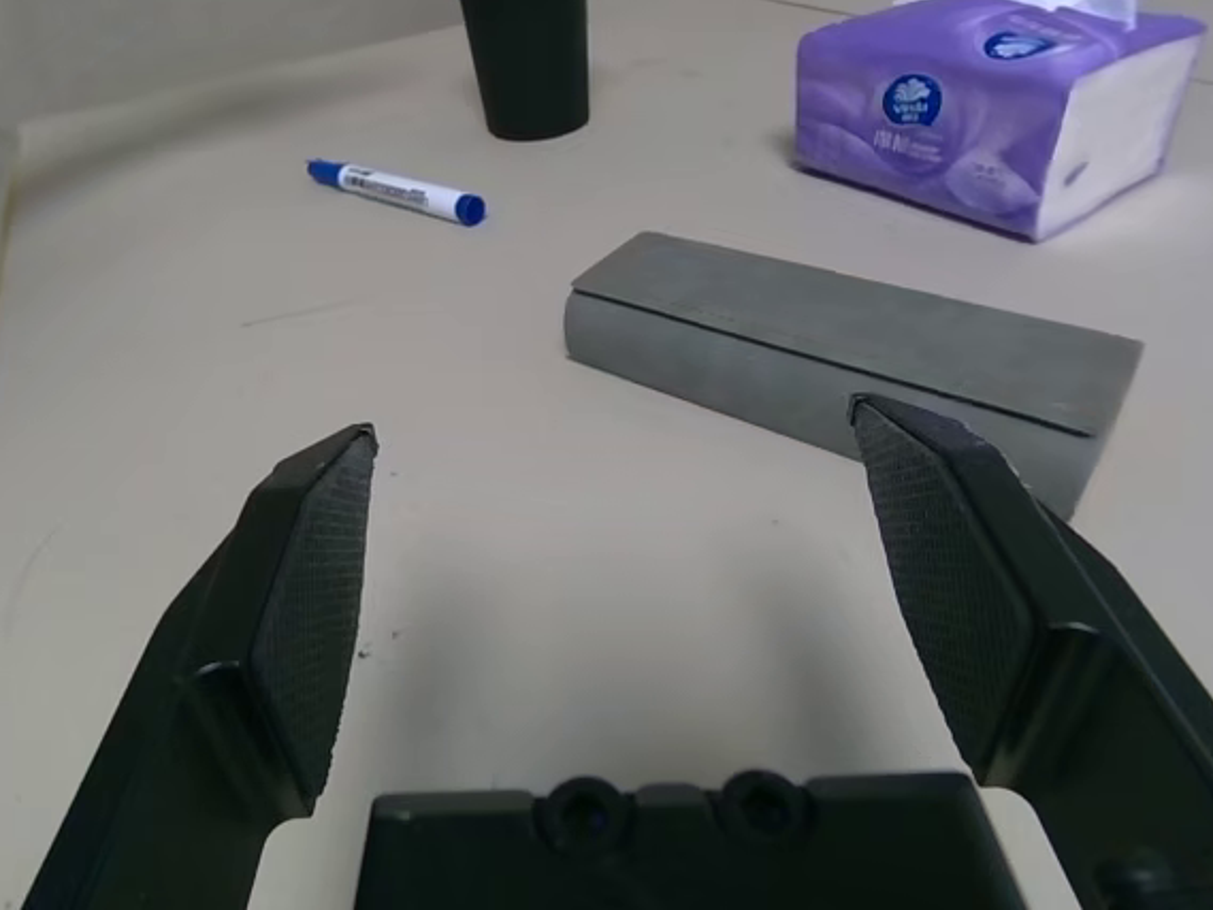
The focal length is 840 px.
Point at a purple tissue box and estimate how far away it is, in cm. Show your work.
Location: (996, 111)
Edge pixels: (798, 92), (1168, 135)
Apparent size = sqrt((1168 - 798)^2 + (135 - 92)^2) = 372 px
True size ≈ 14.6 cm
Depth = focal length * true size / apparent size = 840 * 14.6 / 372 = 33.0 cm
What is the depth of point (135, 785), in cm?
6.9
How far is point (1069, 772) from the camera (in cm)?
8.0
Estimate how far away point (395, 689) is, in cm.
18.3
